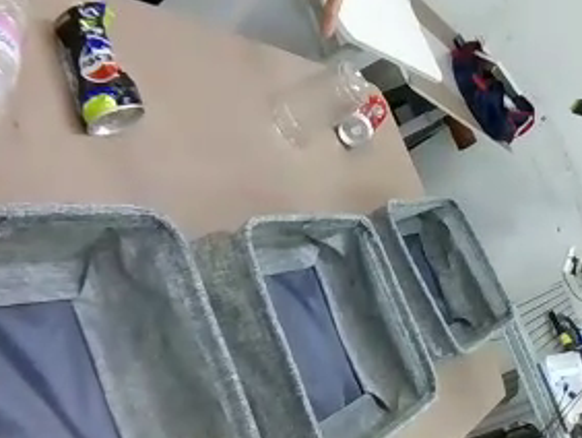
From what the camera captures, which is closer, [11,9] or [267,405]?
[11,9]

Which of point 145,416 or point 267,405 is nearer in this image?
point 145,416

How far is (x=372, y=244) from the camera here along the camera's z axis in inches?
32.77

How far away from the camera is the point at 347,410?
0.76 meters

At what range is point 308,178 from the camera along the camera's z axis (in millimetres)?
935

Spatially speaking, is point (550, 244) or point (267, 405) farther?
point (550, 244)

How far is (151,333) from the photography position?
0.53 meters

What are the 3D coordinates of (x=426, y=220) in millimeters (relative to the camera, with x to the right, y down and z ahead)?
(211, 1, 1159)

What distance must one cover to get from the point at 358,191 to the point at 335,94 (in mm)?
143

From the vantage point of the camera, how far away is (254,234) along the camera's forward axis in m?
0.65

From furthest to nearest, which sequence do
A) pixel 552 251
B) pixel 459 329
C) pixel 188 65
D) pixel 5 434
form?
1. pixel 552 251
2. pixel 459 329
3. pixel 188 65
4. pixel 5 434

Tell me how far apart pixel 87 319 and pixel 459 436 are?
24.96 inches

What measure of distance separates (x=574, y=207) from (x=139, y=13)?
3.34 m

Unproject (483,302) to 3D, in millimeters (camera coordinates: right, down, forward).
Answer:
(298, 129, 1127)

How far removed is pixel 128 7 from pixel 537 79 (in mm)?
3383

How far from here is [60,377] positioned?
480 mm

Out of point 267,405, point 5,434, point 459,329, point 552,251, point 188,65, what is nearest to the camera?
point 5,434

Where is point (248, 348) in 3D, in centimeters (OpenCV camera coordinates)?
(-3.5, 10.2, 58.9)

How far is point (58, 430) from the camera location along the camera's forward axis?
18.03 inches

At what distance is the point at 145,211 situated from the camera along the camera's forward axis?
1.628 feet

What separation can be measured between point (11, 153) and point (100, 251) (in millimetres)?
103

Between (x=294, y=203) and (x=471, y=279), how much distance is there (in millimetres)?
389

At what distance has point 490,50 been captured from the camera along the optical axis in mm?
3882
